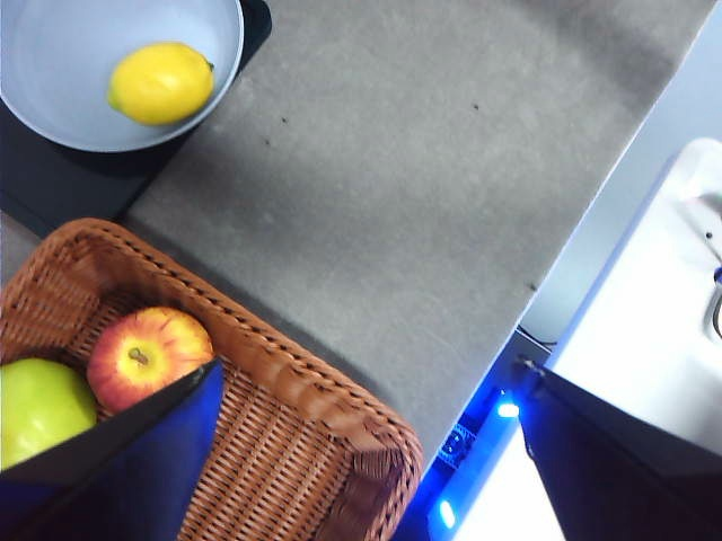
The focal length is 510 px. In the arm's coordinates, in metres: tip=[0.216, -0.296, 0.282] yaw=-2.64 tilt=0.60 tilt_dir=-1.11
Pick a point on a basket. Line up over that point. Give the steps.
Basket: at (311, 461)
Going straight down, the gripper lands at: (362, 389)
Error right in the picture ≈ -0.010 m
Error up in the picture ≈ -0.015 m
Picture right, in the arm's axes = (cos(yaw), sin(yaw)) = (cos(-2.64), sin(-2.64)) = (-0.877, -0.481)
Picture up, in the arm's axes = (-sin(yaw), cos(yaw)) = (0.481, -0.877)
Move = error right × picture right + error up × picture up = -0.010 × (-0.877, -0.481) + (-0.015) × (0.481, -0.877) = (0.002, 0.018) m
Goal = tip + move = (0.216, -0.296) + (0.002, 0.018) = (0.218, -0.278) m
Distance to move = √(0.002² + 0.018²) = 0.018 m
Lined up before moving (within 0.02 m)? 0.018 < 0.02, so yes
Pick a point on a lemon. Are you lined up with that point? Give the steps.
Lemon: at (161, 83)
Going straight down, the gripper lands at: (362, 389)
Error right in the picture ≈ -0.148 m
Error up in the picture ≈ 0.221 m
Picture right, in the arm's axes = (cos(yaw), sin(yaw)) = (cos(-2.64), sin(-2.64)) = (-0.877, -0.481)
Picture up, in the arm's axes = (-sin(yaw), cos(yaw)) = (0.481, -0.877)
Move = error right × picture right + error up × picture up = -0.148 × (-0.877, -0.481) + 0.221 × (0.481, -0.877) = (0.236, -0.123) m
Goal = tip + move = (0.216, -0.296) + (0.236, -0.123) = (0.452, -0.419) m
Distance to move = √(0.236² + (-0.123)²) = 0.266 m
Lined up (within 0.02 m)? 0.266 ≥ 0.02, so no
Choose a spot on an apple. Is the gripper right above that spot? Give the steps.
Apple: at (156, 344)
Going straight down, the gripper lands at: (362, 389)
Error right in the picture ≈ -0.129 m
Error up in the picture ≈ 0.027 m
Picture right, in the arm's axes = (cos(yaw), sin(yaw)) = (cos(-2.64), sin(-2.64)) = (-0.877, -0.481)
Picture up, in the arm's axes = (-sin(yaw), cos(yaw)) = (0.481, -0.877)
Move = error right × picture right + error up × picture up = -0.129 × (-0.877, -0.481) + 0.027 × (0.481, -0.877) = (0.126, 0.038) m
Goal = tip + move = (0.216, -0.296) + (0.126, 0.038) = (0.342, -0.258) m
Distance to move = √(0.126² + 0.038²) = 0.132 m
Lined up (within 0.02 m)? 0.132 ≥ 0.02, so no
